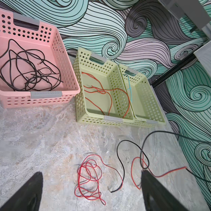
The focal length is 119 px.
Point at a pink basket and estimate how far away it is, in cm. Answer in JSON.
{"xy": [38, 102], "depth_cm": 34.6}
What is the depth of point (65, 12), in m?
0.458
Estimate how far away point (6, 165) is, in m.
0.268
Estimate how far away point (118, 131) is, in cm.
49.0
